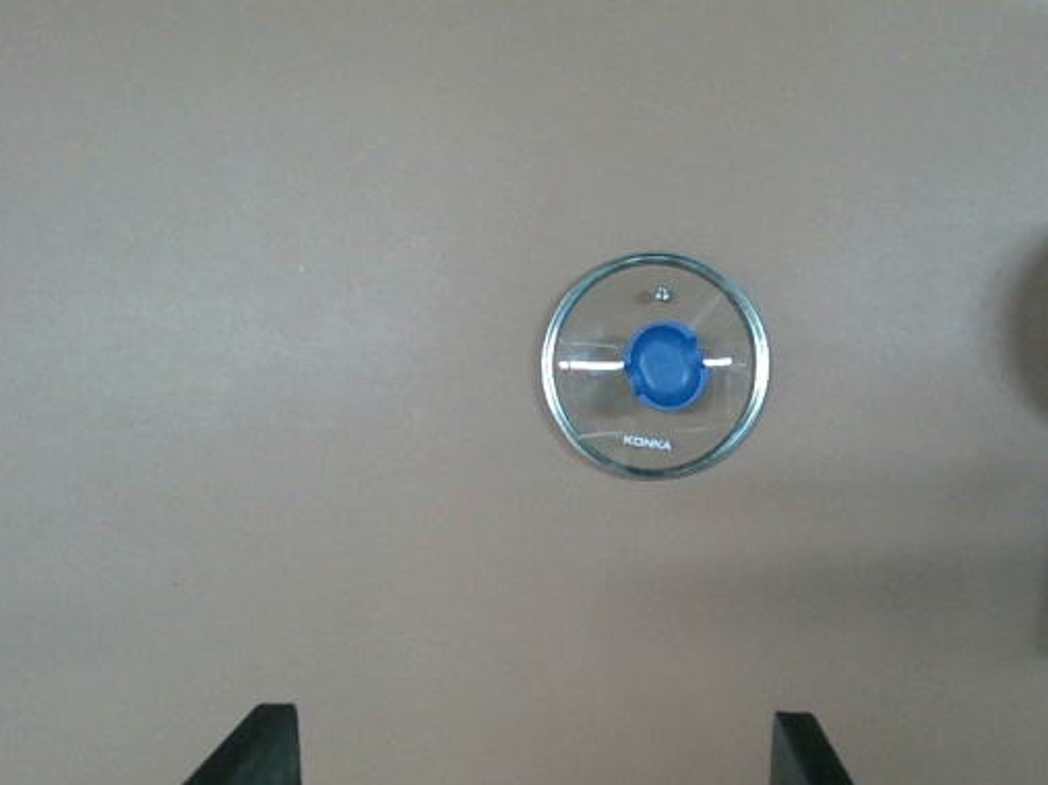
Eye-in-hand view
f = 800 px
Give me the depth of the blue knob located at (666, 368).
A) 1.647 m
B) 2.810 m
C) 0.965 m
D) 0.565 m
D
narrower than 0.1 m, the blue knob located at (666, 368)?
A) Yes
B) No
A
